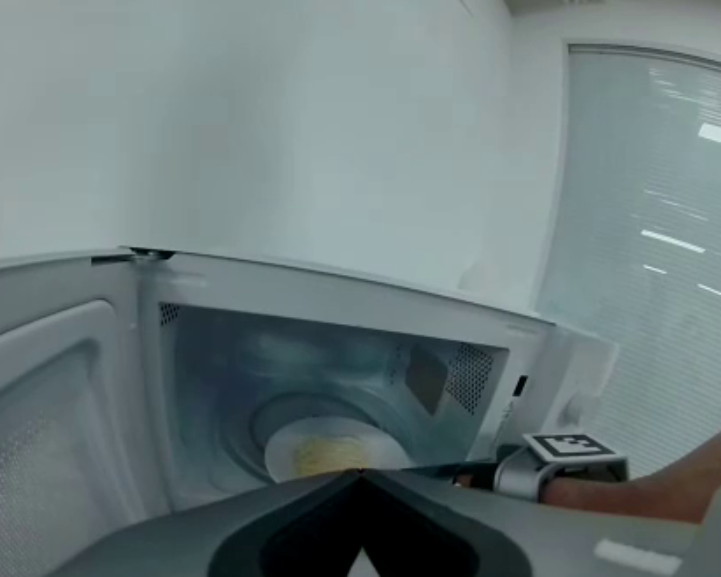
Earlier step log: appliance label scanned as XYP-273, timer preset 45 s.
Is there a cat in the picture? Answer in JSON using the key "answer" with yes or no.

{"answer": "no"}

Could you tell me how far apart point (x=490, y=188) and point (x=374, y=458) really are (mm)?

That's roughly 1101 millimeters.

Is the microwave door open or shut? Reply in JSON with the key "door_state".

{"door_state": "open"}

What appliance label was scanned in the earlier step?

XYP-273

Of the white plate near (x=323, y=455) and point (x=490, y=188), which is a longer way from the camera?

Point (x=490, y=188) lies farther out.

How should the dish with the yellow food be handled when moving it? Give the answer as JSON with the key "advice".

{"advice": "Grip it firmly by the rim, keep it level so the food doesn't slide off, and take care in case it is hot."}

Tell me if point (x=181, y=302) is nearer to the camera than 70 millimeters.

no

